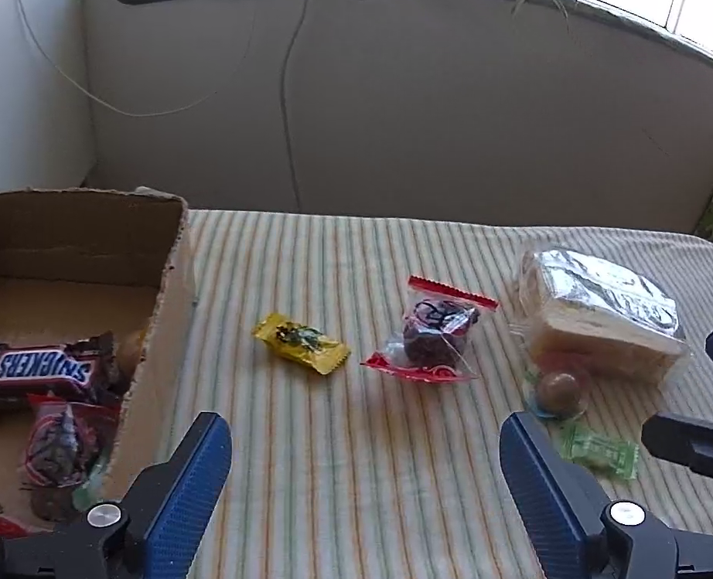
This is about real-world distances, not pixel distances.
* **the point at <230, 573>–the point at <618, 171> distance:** 856 mm
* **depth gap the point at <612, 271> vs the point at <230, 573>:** 131 mm
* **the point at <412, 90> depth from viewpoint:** 625 mm
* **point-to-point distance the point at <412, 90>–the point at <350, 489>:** 571 mm
